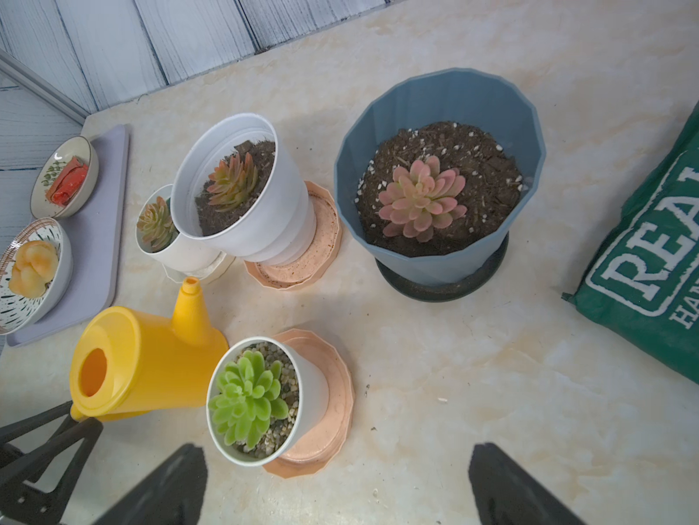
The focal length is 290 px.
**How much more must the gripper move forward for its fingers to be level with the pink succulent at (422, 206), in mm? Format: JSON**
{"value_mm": 145}

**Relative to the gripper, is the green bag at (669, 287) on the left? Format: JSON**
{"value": false}

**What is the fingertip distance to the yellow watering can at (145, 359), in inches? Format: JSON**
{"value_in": 9.2}

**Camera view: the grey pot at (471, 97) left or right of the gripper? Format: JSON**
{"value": "right"}

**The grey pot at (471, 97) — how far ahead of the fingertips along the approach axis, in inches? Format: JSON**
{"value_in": 7.2}

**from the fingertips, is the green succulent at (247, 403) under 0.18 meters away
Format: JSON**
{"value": true}

